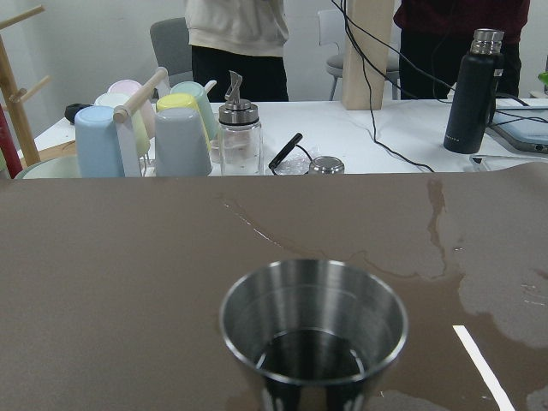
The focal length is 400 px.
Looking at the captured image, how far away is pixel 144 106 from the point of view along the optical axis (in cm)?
62.5

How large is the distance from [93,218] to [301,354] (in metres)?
0.268

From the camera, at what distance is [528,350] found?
25.7cm

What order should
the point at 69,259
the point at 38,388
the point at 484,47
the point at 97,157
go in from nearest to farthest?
the point at 38,388
the point at 69,259
the point at 97,157
the point at 484,47

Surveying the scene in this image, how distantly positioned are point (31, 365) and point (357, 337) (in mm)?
203

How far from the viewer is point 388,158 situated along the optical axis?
77.9 centimetres

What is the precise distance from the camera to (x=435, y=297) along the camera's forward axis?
0.983ft

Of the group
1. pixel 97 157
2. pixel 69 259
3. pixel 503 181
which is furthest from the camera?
pixel 97 157

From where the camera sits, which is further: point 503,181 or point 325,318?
point 503,181

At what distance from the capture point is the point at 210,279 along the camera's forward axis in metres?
0.318

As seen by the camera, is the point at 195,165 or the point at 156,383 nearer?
the point at 156,383

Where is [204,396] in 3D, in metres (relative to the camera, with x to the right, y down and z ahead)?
(-0.041, 0.109, 0.231)

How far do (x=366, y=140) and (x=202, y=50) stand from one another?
912 millimetres

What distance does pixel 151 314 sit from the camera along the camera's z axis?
286 mm

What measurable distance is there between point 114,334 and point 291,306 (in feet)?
0.417

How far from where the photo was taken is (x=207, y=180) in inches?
18.45

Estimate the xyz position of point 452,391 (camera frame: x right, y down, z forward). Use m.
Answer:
(0.104, 0.108, 0.232)

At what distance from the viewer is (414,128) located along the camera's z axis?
0.929 meters

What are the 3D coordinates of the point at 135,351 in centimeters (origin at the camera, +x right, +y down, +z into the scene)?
(-9.0, 9.3, 25.8)

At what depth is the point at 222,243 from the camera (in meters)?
0.361

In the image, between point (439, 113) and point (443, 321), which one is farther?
point (439, 113)

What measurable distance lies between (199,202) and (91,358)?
20.2 cm

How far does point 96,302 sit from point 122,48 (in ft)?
7.155
